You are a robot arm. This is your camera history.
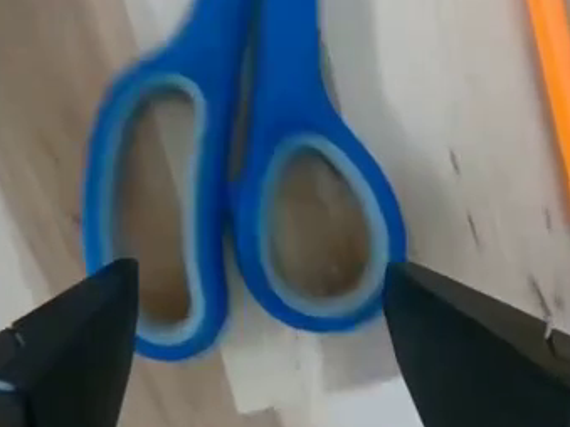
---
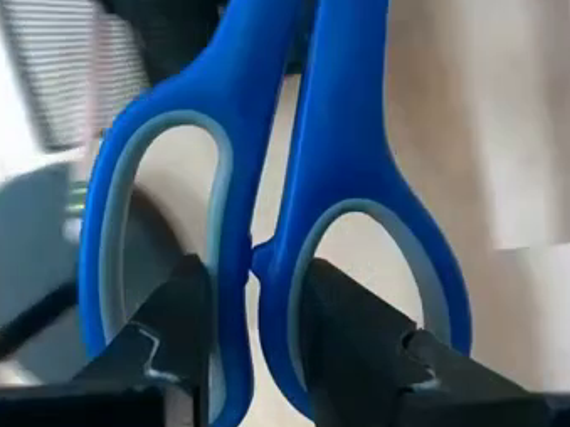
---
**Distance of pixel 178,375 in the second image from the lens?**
~6.0 cm.

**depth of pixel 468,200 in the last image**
~26.1 cm.

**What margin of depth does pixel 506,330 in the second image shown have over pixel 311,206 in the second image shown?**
~17.4 cm.

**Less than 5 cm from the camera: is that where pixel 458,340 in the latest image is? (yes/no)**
No.

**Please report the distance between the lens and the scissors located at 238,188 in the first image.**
~12.9 cm.

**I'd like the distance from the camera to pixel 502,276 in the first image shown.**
~14.2 cm.

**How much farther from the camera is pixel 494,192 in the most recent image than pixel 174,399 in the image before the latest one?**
11.7 cm.

